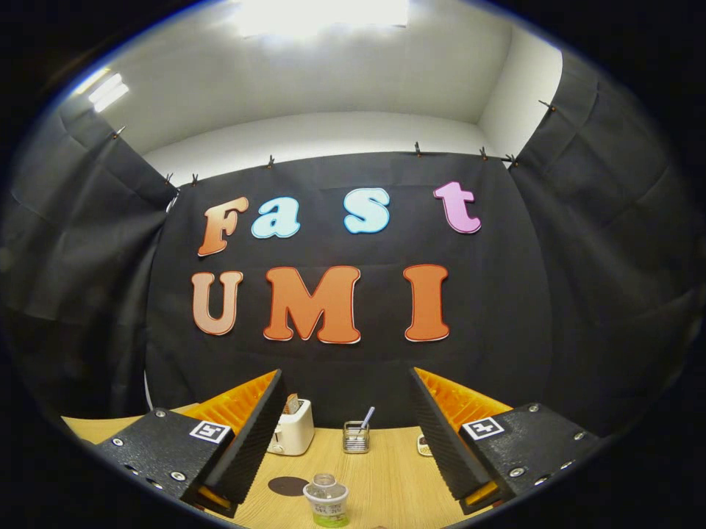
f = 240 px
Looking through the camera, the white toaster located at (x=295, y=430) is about 435mm away.
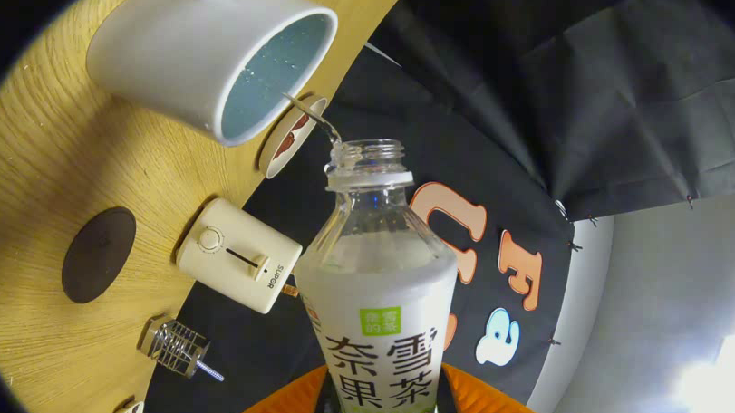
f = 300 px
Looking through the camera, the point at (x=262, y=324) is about 560mm away.
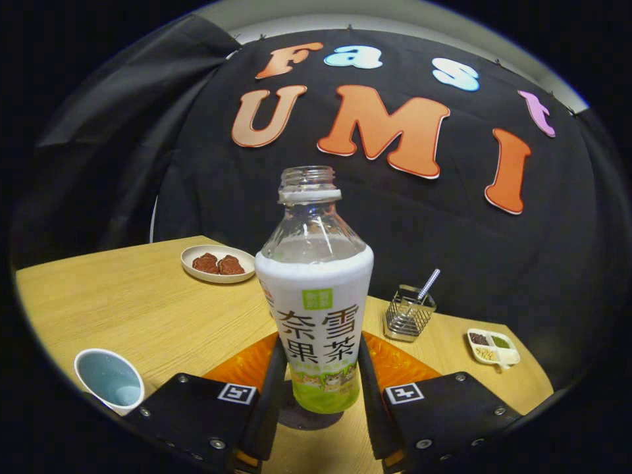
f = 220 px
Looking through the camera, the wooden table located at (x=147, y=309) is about 252mm away.
